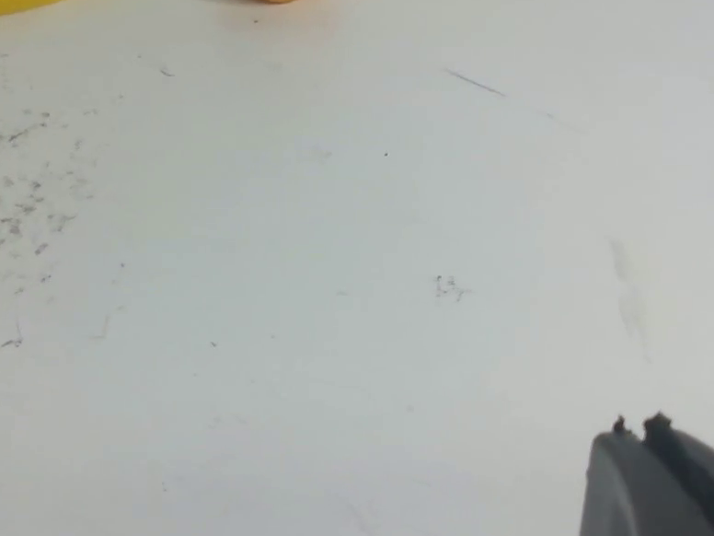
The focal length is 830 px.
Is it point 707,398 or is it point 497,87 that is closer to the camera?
point 707,398

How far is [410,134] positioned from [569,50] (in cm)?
11.0

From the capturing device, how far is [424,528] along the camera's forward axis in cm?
24.2

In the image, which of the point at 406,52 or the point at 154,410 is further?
the point at 406,52

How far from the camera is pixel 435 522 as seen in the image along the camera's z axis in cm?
24.3

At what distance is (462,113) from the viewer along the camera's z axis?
401 millimetres

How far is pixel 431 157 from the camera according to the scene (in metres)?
0.38

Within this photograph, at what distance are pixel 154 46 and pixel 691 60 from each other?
0.28 metres

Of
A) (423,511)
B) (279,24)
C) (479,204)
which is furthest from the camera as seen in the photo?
(279,24)

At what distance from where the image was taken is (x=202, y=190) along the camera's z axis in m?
0.36

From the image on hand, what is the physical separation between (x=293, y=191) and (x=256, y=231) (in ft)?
0.10

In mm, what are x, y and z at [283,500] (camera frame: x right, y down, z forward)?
(-22, 70, 249)

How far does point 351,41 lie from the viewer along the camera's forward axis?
0.46 metres

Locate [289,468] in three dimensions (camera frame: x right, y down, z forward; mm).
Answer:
(-21, 62, 257)

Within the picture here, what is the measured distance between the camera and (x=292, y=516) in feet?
0.80

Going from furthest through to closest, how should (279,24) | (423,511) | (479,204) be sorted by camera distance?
(279,24), (479,204), (423,511)

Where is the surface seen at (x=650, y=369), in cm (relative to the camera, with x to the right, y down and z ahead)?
(9.7, 3.4, 28.4)

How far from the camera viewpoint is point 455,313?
30.5cm

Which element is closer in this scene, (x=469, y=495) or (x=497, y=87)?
(x=469, y=495)

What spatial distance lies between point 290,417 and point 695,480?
7.07 inches

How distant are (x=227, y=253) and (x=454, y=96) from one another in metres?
0.15

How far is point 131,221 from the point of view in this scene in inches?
13.67

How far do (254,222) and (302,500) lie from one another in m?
0.13
